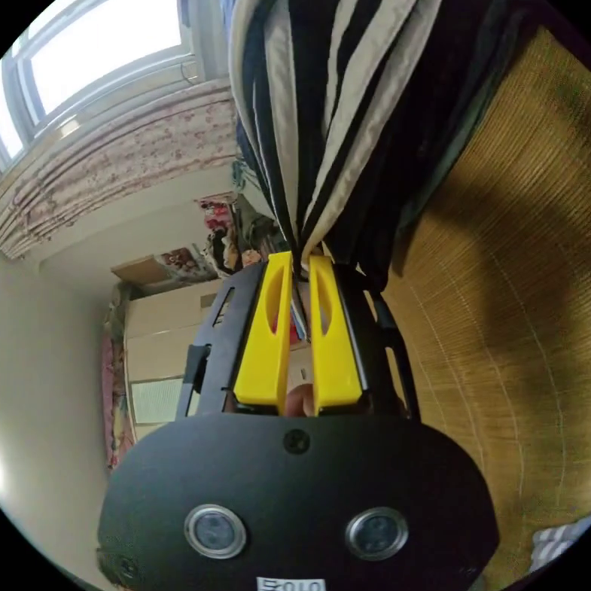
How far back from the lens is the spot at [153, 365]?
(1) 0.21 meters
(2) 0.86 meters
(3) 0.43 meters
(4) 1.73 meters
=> (4)
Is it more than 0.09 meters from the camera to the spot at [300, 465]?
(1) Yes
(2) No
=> (2)
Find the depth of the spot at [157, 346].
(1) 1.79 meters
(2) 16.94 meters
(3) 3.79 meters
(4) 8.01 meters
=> (1)
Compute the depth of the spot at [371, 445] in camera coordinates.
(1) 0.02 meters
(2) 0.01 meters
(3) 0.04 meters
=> (3)
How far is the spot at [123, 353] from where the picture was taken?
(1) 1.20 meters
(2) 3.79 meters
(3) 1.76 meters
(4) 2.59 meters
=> (3)
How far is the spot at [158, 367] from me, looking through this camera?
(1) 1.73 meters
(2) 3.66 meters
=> (1)
